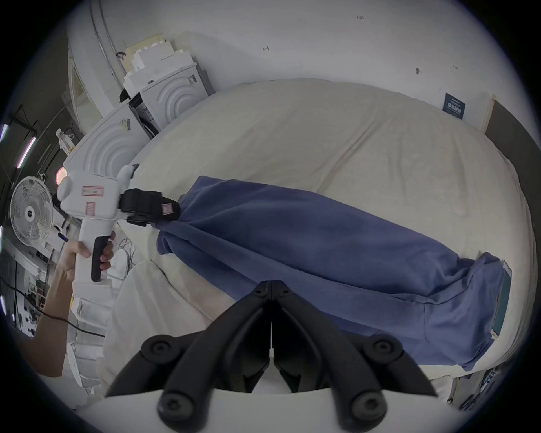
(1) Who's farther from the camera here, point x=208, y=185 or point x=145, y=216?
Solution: point x=208, y=185
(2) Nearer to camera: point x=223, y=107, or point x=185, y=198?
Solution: point x=185, y=198
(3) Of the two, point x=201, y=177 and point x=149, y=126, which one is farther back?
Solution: point x=149, y=126
